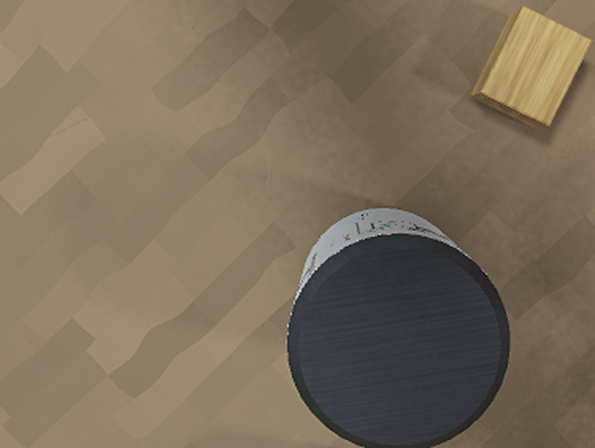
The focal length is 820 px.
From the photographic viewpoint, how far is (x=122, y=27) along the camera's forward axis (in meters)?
0.369

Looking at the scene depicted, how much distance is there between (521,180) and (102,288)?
197 millimetres

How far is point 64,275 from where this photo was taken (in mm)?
382

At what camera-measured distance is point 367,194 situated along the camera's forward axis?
1.217ft

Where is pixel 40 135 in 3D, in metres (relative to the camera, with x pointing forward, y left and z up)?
(0.376, 0.115, 0.039)

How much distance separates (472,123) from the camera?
36.5 cm

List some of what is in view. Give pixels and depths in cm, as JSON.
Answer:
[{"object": "block", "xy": [530, 67], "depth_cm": 33.3}, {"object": "can", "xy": [395, 332], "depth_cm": 26.5}]

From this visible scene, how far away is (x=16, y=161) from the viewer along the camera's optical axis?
378 millimetres

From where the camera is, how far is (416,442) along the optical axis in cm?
26.8

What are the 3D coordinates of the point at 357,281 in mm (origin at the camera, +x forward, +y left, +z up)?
(264, -20, -19)

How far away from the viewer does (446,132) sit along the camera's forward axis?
0.366 meters

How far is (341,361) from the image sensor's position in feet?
0.876
